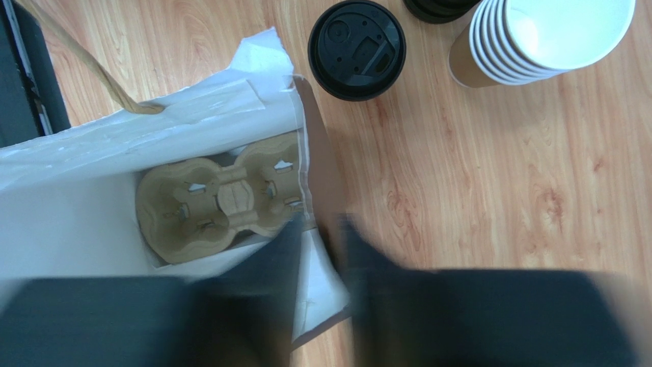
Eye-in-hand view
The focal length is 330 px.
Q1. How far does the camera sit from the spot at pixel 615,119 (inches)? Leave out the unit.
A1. 15.5

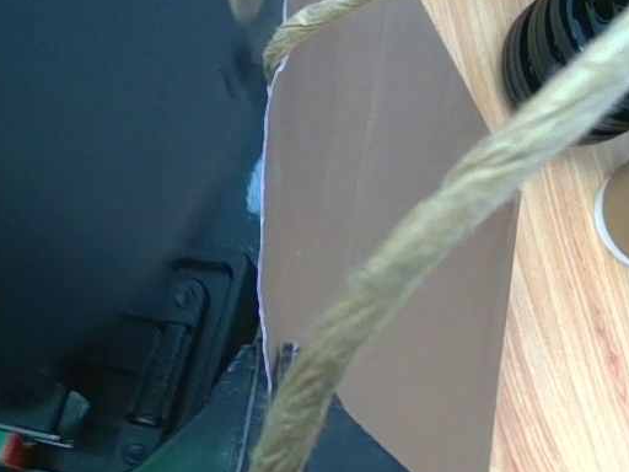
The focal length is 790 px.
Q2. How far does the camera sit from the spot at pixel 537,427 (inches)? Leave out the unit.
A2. 17.2

